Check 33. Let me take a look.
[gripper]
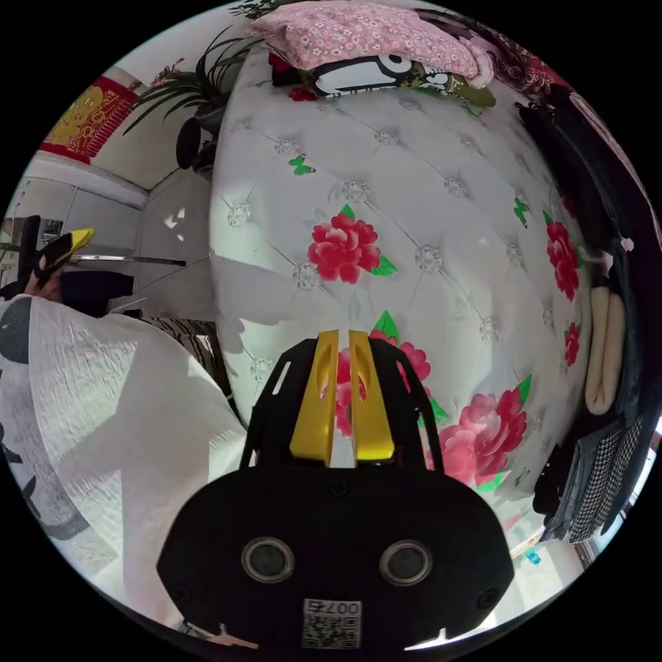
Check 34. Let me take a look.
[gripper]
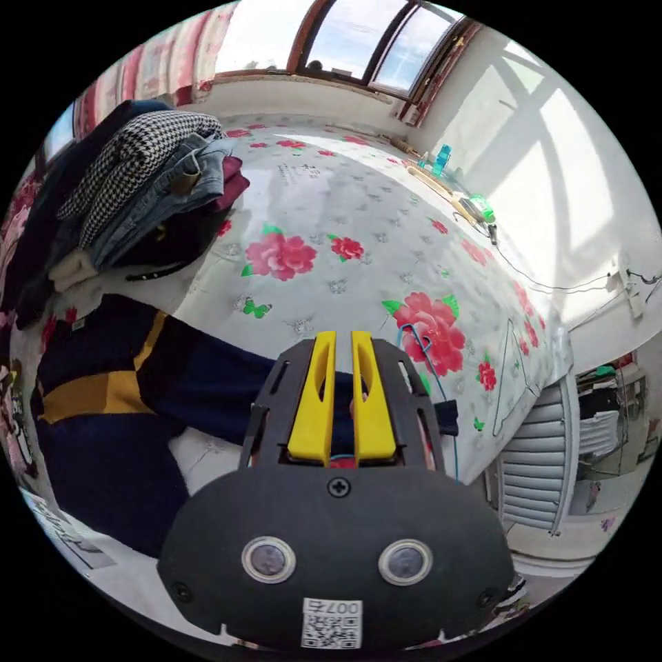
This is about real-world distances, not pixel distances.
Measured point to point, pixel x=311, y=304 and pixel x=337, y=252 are 15.1 centimeters apart.
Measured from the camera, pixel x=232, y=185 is 30.5 centimeters away.
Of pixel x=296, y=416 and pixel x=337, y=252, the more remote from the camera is pixel x=337, y=252.
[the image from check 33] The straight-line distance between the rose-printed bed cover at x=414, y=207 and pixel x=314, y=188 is 10.8 centimeters.
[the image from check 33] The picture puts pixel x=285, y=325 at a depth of 18.7 centimeters.
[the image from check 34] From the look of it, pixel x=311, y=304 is 34.1 centimeters from the camera.
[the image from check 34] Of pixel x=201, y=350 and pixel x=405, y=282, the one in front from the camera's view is pixel x=201, y=350.
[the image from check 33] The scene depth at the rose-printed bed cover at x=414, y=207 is 16.7 centimeters.
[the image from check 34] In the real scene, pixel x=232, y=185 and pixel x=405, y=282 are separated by 44.7 centimeters, point to point.
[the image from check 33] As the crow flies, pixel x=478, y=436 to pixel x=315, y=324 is 25.4 centimeters.
